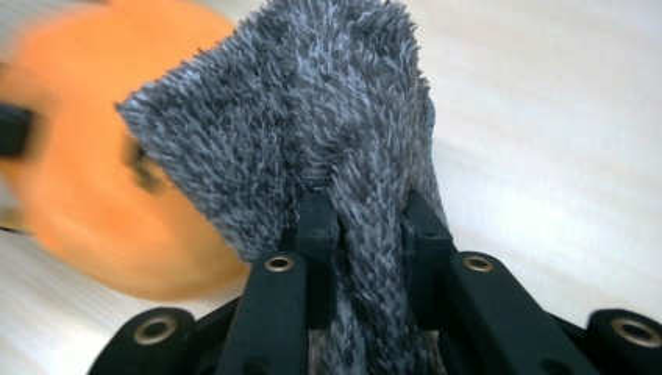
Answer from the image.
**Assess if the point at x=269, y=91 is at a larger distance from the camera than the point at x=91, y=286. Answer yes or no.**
No.

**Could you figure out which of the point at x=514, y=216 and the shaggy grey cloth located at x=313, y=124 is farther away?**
The point at x=514, y=216.

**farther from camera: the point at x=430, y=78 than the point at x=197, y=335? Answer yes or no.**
Yes.

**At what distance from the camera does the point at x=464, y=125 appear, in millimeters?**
Approx. 214 millimetres.

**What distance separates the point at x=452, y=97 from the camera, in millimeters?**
Approx. 224 millimetres.

